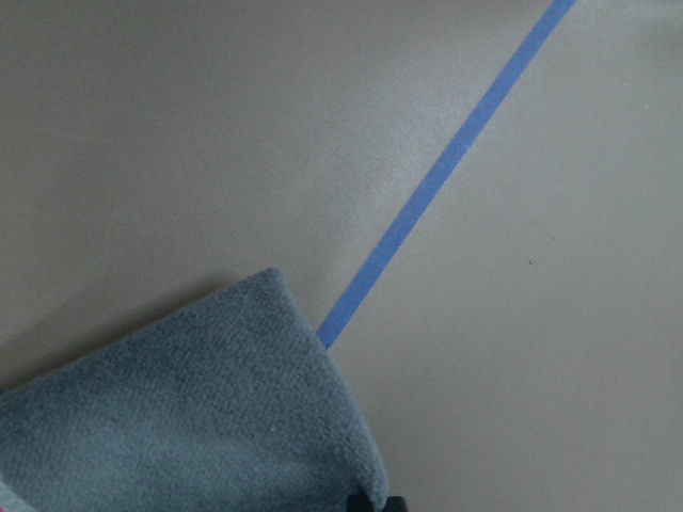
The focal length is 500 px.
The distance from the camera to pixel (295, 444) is 0.164 meters.
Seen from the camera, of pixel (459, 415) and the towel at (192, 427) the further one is pixel (459, 415).
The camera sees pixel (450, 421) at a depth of 0.252 meters.
